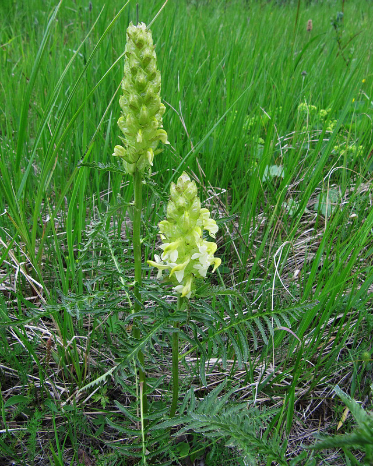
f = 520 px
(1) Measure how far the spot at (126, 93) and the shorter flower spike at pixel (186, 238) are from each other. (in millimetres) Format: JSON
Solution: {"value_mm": 113}
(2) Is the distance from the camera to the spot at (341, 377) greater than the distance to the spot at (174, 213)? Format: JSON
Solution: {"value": true}
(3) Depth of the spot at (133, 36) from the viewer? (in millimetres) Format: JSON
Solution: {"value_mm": 354}
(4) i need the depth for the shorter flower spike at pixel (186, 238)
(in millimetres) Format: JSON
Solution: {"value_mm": 351}
